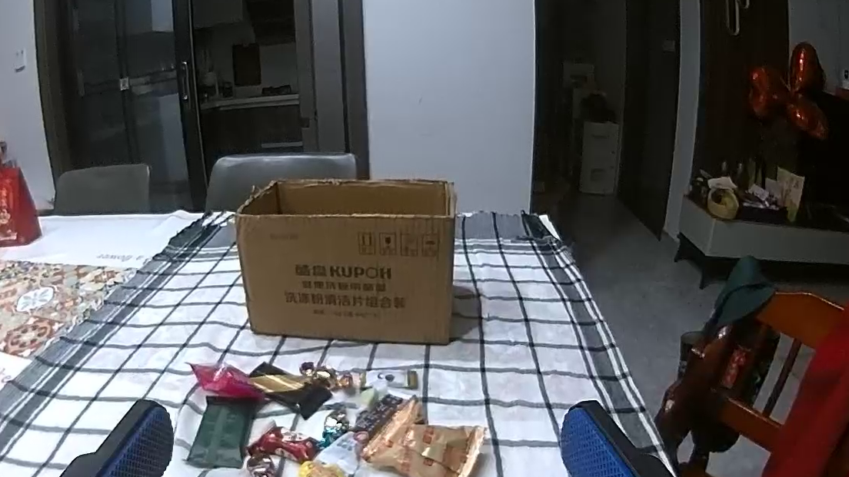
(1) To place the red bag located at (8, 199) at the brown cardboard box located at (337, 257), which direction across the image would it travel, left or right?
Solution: Right
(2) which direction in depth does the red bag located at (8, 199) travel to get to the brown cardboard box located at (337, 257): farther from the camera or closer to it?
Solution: Closer
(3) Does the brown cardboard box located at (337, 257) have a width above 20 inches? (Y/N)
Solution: N
